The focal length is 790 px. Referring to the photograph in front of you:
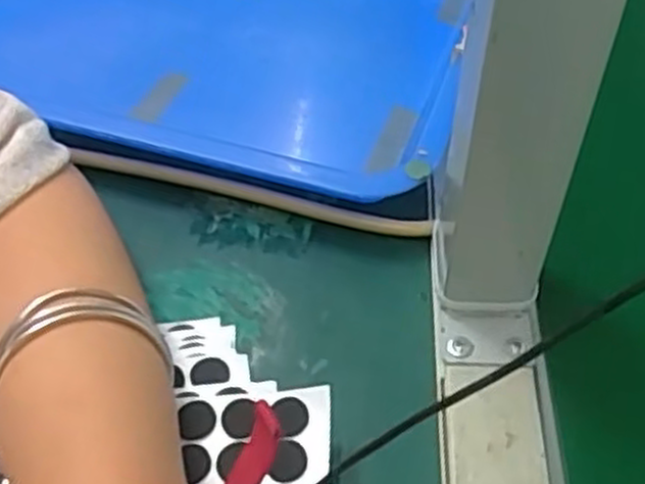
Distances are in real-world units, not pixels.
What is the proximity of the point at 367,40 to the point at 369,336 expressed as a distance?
0.218m

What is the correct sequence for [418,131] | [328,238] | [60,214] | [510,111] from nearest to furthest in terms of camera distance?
[60,214]
[328,238]
[418,131]
[510,111]

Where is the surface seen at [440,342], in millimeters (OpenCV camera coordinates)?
(52, 43, 340)

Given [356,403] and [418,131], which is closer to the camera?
[356,403]

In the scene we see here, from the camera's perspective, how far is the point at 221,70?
47.3cm

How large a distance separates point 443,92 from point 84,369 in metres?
0.256

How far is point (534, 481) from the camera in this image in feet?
0.986

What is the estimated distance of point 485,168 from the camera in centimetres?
62.7

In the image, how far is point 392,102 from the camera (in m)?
0.443

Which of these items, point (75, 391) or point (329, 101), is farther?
point (329, 101)

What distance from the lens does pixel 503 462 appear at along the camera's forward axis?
0.306 metres

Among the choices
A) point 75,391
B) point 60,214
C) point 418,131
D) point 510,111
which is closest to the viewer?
point 75,391

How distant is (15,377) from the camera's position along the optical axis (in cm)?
26.2

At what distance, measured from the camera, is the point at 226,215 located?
394 millimetres

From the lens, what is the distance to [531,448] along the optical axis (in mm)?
308

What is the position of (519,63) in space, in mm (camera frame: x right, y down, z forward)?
(139, -124, 538)

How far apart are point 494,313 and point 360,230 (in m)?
0.077

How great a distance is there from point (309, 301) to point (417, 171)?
0.254ft

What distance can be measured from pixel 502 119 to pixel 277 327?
0.313 m

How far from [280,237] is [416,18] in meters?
0.197

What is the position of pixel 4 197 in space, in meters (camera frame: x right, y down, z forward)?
(-0.115, -0.017, 0.304)

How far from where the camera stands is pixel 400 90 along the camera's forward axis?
44.7 centimetres

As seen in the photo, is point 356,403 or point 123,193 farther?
point 123,193
